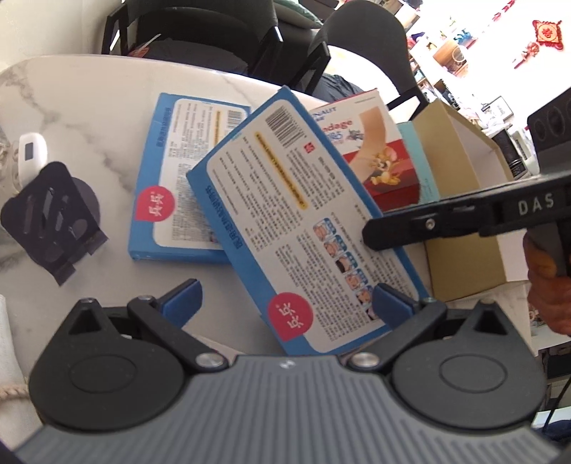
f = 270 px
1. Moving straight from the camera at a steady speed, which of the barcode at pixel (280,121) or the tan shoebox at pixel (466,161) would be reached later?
the tan shoebox
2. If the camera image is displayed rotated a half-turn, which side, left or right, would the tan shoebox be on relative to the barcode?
left
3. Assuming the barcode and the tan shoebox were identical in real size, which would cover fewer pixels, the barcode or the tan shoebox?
the tan shoebox
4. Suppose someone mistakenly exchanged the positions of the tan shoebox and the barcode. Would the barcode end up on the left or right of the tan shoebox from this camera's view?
right
